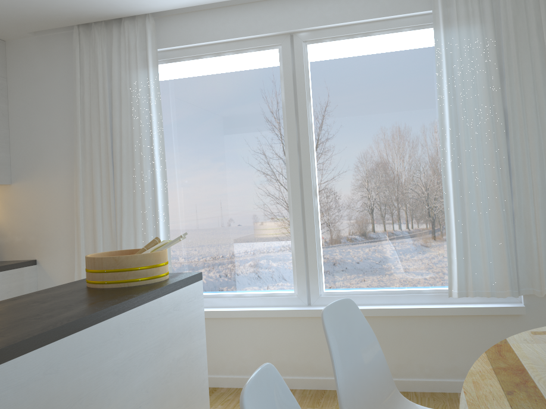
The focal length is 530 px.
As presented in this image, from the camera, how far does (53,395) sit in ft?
5.20

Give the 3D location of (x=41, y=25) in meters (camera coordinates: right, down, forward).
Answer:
(-1.72, -1.34, 3.90)

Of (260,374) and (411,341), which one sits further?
(411,341)

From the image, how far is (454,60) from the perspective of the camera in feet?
10.8

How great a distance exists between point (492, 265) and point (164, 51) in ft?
8.96

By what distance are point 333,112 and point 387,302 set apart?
4.43 ft

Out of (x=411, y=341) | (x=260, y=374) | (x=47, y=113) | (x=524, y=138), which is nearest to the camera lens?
(x=260, y=374)

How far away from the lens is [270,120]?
375 cm

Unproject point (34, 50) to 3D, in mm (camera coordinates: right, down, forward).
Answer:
(-1882, -1219, 4129)

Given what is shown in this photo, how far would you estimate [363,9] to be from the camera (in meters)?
3.48

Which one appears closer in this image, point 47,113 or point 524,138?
point 524,138

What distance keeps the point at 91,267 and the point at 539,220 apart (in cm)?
253

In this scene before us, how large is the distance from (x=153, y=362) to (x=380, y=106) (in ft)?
7.41

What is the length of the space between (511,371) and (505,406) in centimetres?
28

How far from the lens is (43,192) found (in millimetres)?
4131

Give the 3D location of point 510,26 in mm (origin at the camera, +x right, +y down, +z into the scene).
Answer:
(1472, -1104, 3189)

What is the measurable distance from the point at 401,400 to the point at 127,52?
303 centimetres

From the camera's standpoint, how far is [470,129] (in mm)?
3245

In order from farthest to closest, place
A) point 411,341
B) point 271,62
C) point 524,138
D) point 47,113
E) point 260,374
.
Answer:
point 47,113 > point 271,62 > point 411,341 > point 524,138 > point 260,374

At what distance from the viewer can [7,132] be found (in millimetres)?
4182

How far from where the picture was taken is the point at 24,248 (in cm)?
418

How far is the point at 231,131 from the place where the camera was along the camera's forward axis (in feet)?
12.6

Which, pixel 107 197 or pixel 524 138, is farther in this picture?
pixel 107 197
